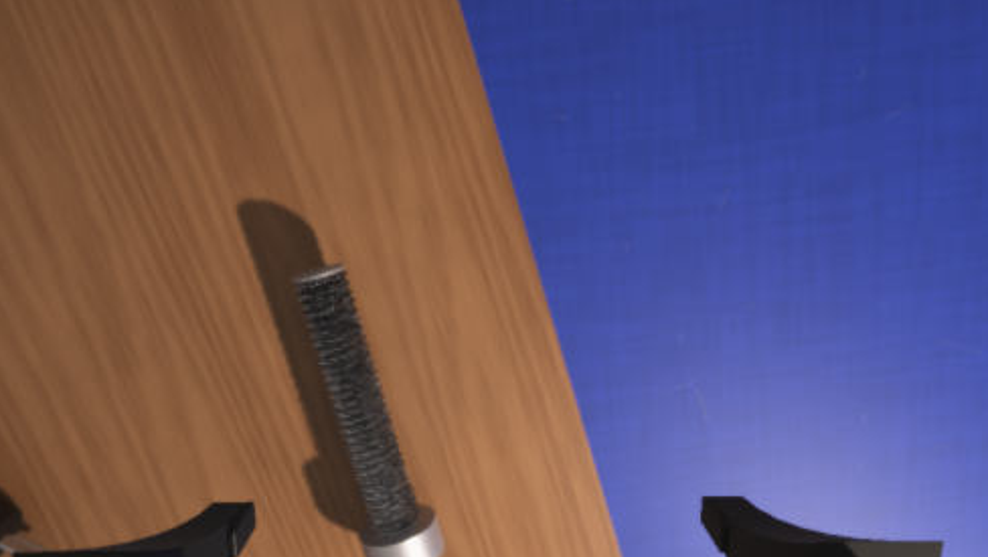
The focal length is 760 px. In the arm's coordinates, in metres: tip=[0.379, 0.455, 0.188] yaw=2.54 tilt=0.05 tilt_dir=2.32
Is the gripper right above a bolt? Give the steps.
Bolt: pixel (367, 430)
Spot straight below the gripper: (460, 349)
Error right in the picture ≈ -0.034 m
Error up in the picture ≈ -0.022 m
Picture right, in the arm's axes = (cos(yaw), sin(yaw)) = (cos(2.54), sin(2.54)) = (-0.824, 0.566)
Picture up, in the arm's axes = (-sin(yaw), cos(yaw)) = (-0.566, -0.824)
Move = error right × picture right + error up × picture up = -0.034 × (-0.824, 0.566) + (-0.022) × (-0.566, -0.824) = (0.040, -0.001) m
Target = tip + move = (0.379, 0.455) + (0.040, -0.001) = (0.419, 0.454) m
Distance to move = √(0.040² + (-0.001)²) = 0.040 m
Lined up (within 0.02 m)? 0.040 ≥ 0.02, so no
